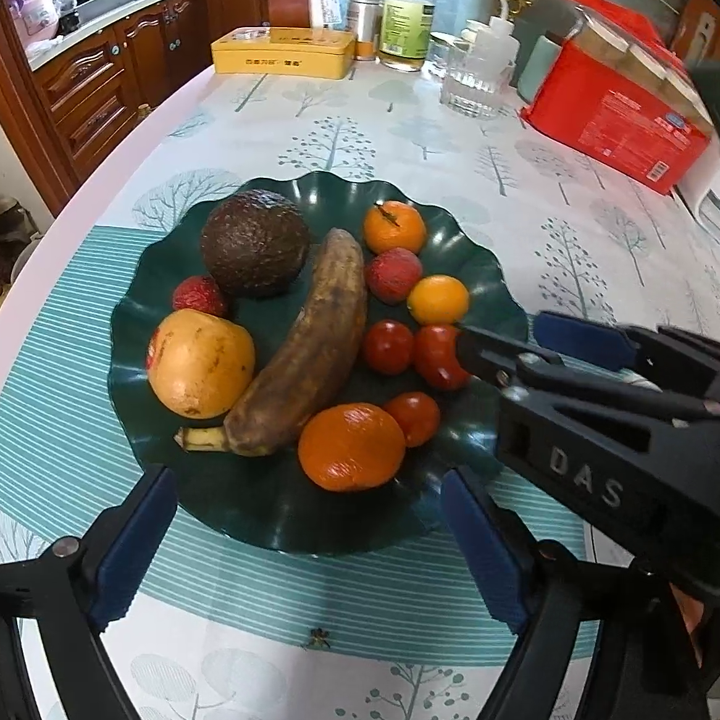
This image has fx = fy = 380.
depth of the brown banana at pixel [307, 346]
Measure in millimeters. From the lens, the brown banana at pixel [307, 346] is about 176 millimeters away.
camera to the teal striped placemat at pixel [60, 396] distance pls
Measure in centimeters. From the viewpoint of this photo, the teal striped placemat at pixel [60, 396] is 20.8 centimeters away.
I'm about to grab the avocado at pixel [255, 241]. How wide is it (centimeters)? To fit around the avocado at pixel [255, 241], the fingers should spread 5.9 centimeters.
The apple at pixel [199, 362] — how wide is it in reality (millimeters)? The real-world width of the apple at pixel [199, 362] is close to 50 millimeters.
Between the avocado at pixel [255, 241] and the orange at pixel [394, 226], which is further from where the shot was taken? Out of the orange at pixel [394, 226] and the avocado at pixel [255, 241], the one further from the camera is the orange.
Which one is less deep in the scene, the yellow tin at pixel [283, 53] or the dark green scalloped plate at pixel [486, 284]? Weighing the yellow tin at pixel [283, 53] against the dark green scalloped plate at pixel [486, 284] for camera distance, the nearer is the dark green scalloped plate.
